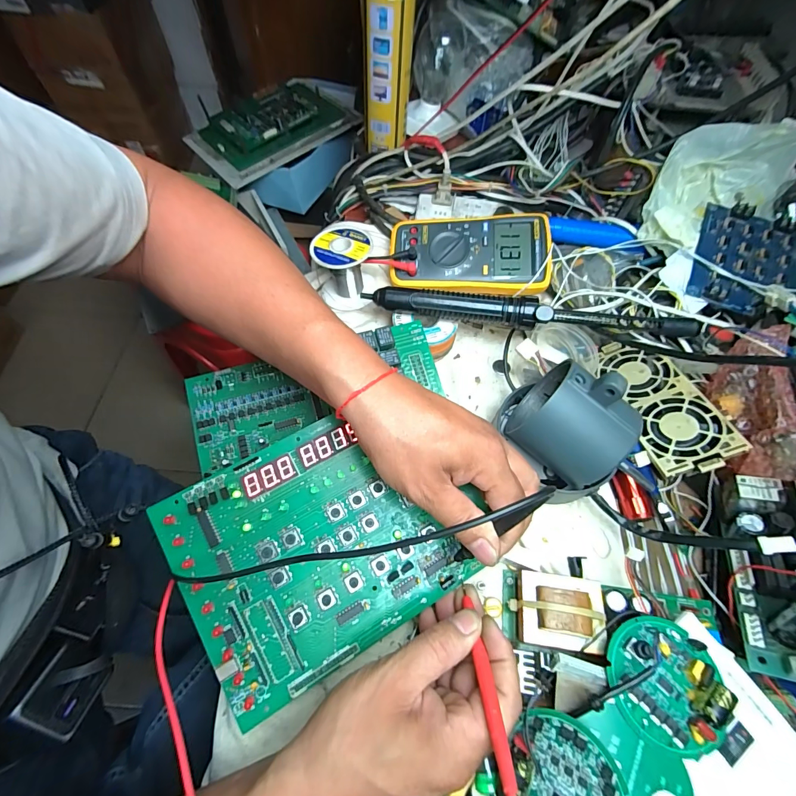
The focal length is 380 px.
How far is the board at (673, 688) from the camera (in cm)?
23.6
